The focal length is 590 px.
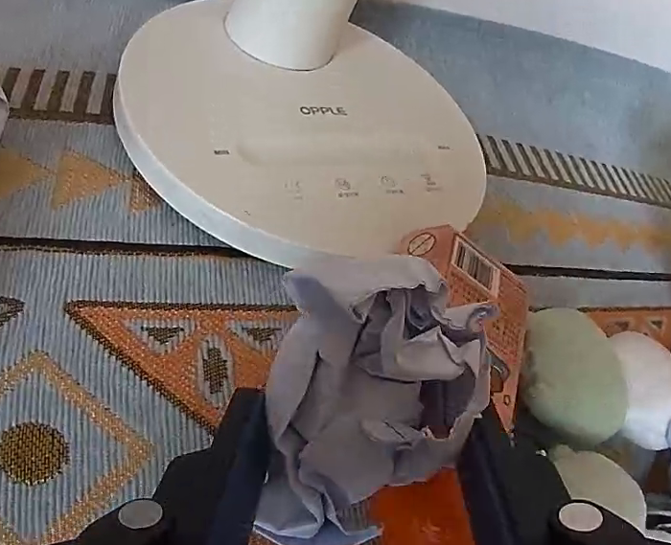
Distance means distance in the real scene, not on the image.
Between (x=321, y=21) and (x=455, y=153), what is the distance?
0.256 ft

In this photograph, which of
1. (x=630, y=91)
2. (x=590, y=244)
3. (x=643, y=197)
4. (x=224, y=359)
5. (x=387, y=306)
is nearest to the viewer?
(x=387, y=306)

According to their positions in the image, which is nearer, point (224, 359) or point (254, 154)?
point (224, 359)

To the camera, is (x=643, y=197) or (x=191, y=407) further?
(x=643, y=197)

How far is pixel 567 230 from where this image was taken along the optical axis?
10.67 inches

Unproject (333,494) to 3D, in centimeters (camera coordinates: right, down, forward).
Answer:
(-0.1, 4.1, 10.4)

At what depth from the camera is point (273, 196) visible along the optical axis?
18.6cm

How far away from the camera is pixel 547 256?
0.824 ft

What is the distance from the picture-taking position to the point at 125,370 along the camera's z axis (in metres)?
0.149

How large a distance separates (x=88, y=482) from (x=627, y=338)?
186mm

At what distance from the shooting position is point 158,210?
18.4 cm

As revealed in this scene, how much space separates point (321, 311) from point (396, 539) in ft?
0.218

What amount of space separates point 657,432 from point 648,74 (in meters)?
0.311

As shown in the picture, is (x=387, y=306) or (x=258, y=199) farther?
(x=258, y=199)

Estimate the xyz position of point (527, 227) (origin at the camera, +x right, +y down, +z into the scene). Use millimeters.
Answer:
(87, -20, 258)

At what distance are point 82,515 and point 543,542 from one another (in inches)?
4.06

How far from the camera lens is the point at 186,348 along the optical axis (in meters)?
0.160

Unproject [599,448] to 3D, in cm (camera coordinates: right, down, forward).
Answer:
(9.5, 6.4, 19.1)

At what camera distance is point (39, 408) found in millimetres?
133

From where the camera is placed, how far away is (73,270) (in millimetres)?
160

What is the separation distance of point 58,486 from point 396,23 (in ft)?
0.925

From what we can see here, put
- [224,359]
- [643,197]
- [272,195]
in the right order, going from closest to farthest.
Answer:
[224,359], [272,195], [643,197]

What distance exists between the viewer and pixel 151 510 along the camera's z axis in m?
0.077
